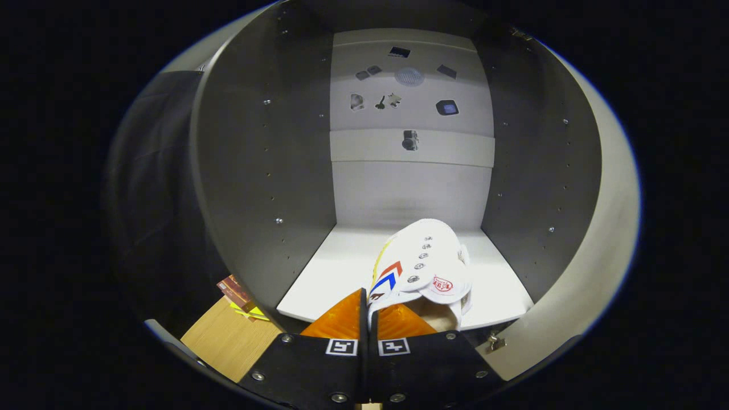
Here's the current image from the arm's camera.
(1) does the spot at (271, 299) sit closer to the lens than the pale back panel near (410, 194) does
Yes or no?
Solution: yes
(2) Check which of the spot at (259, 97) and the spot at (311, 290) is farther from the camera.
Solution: The more distant is the spot at (311, 290).
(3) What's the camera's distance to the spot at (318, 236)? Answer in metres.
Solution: Looks like 0.304 metres.
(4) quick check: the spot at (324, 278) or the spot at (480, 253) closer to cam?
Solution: the spot at (324, 278)
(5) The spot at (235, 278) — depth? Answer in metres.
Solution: I'd say 0.131 metres.
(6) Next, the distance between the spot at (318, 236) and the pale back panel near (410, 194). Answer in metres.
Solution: I'd say 0.192 metres.
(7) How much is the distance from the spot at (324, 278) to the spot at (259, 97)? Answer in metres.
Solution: Straight line: 0.263 metres.
